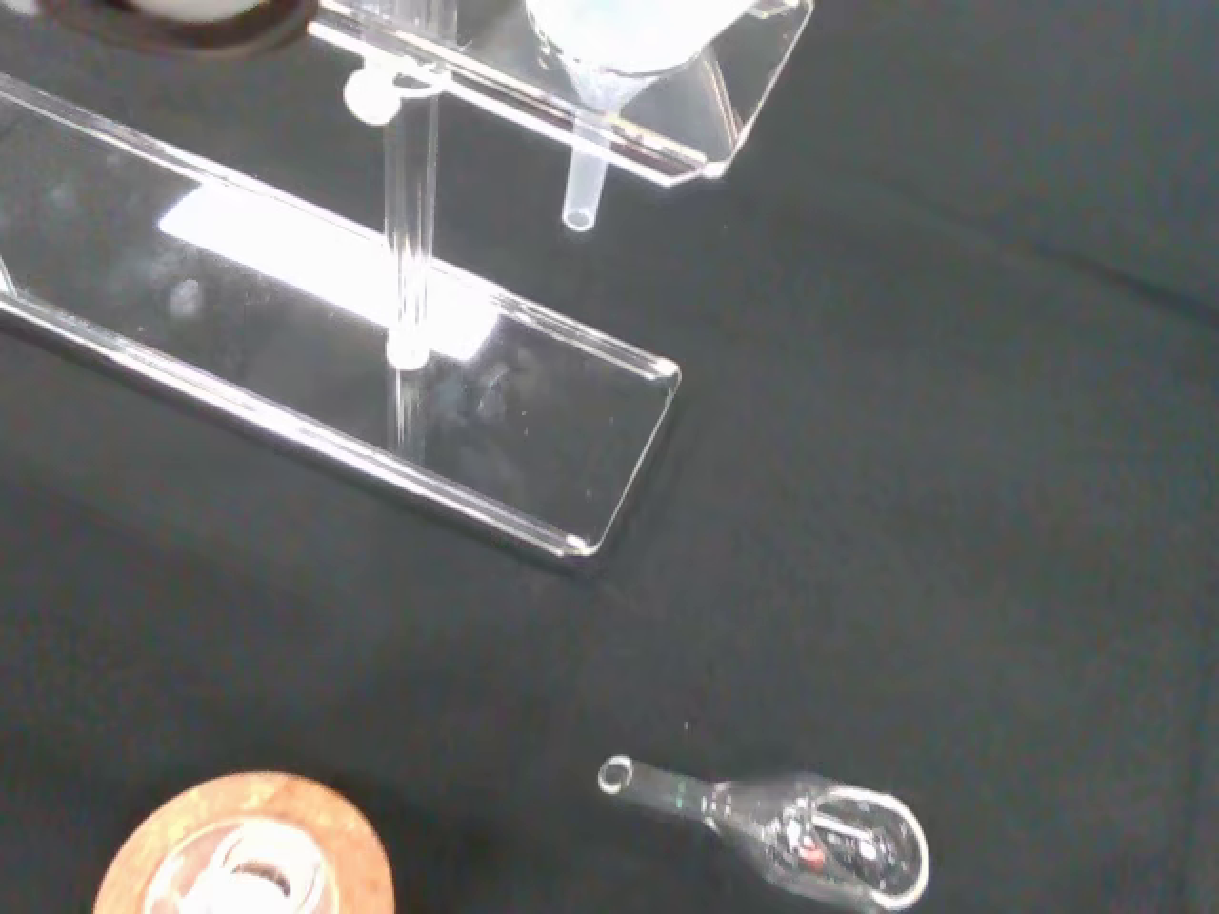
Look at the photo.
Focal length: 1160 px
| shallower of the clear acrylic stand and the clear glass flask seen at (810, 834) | The clear glass flask |
